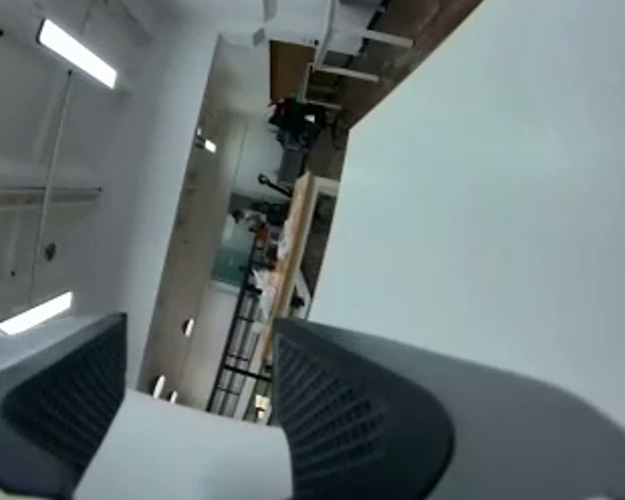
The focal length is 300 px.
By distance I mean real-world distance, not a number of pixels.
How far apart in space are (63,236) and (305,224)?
10.890 ft

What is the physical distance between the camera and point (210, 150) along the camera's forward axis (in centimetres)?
463.7

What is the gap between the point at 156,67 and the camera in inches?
123.64

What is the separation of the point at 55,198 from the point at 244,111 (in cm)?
328.5

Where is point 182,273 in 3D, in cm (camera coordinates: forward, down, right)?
(491.0, 46.2, -212.9)

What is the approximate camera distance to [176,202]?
3.658 m

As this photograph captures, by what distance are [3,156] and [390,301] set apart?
3.065 m

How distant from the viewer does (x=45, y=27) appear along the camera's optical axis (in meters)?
1.110

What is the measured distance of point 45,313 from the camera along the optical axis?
216.4 cm

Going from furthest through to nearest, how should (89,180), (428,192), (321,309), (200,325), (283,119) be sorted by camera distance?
(200,325) > (283,119) > (89,180) > (321,309) > (428,192)

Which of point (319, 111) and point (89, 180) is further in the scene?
point (319, 111)

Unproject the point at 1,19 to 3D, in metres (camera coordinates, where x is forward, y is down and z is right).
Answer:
(1.007, -1.638, -2.173)

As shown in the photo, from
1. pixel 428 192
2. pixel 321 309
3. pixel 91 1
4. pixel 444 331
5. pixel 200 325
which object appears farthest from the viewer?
pixel 200 325

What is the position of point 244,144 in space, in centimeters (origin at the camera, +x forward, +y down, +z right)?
(477.6, -173.0, -105.0)

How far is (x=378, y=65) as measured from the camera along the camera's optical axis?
2.946 m

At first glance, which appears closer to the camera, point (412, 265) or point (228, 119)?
point (412, 265)

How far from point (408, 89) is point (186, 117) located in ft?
12.154

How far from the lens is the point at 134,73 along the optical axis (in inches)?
120.55

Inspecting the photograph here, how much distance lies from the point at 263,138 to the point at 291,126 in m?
0.906

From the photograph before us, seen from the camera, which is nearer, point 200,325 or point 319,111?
point 319,111

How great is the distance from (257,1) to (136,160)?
2.554 metres

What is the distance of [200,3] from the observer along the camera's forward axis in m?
2.702

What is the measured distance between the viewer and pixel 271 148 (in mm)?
4906
